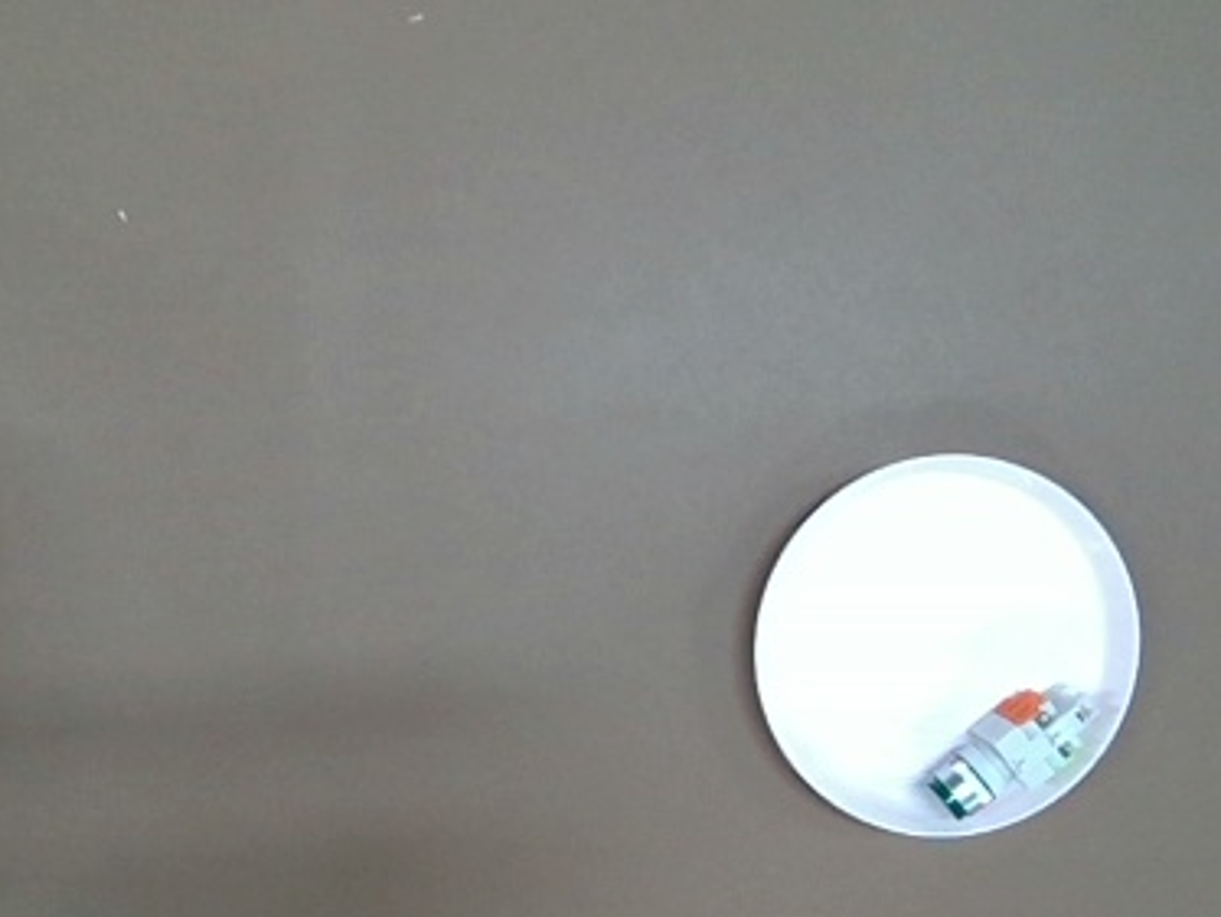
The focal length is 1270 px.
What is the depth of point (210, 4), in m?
0.59
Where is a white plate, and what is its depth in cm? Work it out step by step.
Pixel: (951, 585)
Opposite edges: (755, 646), (1137, 646)
Size in the image = 1137 - 755 = 382 px
Actual size ~ 18.4 cm
Distance = focal length * actual size / size in the image = 1270 * 18.4 / 382 = 61.2 cm
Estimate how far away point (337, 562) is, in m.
0.62
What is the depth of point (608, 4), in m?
0.59
